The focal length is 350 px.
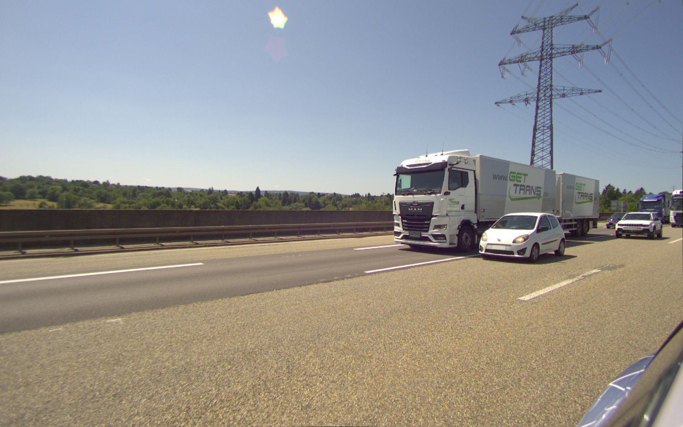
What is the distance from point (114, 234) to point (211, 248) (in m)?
3.33

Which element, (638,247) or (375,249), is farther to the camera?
(638,247)

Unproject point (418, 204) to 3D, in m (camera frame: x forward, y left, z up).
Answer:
(13.00, -3.02, 0.16)

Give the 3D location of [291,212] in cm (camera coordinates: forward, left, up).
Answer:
(1883, 241, -15)

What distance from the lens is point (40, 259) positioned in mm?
10506

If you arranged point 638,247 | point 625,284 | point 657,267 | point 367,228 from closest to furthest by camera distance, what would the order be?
point 625,284, point 657,267, point 638,247, point 367,228

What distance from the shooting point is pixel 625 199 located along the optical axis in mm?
66201

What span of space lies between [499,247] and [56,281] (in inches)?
447

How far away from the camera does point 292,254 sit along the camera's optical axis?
1208 centimetres

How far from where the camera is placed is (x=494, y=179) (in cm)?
1426

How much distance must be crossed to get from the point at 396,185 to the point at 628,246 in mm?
10152

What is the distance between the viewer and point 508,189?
15.0 metres

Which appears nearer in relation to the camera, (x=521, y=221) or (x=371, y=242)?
(x=521, y=221)

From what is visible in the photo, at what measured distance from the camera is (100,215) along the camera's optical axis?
1333 centimetres

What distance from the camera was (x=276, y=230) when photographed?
16.9 m

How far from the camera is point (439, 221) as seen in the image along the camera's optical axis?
12.4 metres

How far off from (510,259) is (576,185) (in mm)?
13049

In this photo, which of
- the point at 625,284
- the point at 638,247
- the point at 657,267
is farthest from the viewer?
the point at 638,247

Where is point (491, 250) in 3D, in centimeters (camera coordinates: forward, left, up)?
(1113, -486, -125)

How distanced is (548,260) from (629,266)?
1890 mm

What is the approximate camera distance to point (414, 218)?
13344mm

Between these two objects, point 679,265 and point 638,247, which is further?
point 638,247

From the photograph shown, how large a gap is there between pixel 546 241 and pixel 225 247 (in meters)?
11.5
